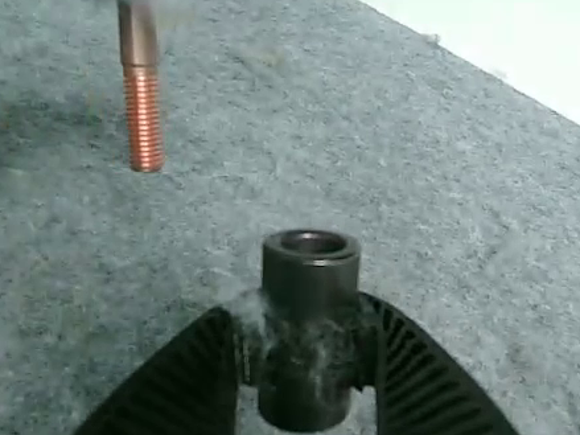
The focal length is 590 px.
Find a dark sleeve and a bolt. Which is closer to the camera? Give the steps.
Dark sleeve: pixel (308, 319), depth ≈ 10.9 cm
Bolt: pixel (140, 89), depth ≈ 16.3 cm
Depths: 10.9 < 16.3
Closer: dark sleeve
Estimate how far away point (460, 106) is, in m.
0.426
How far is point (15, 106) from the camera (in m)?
0.302
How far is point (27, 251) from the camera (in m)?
0.240
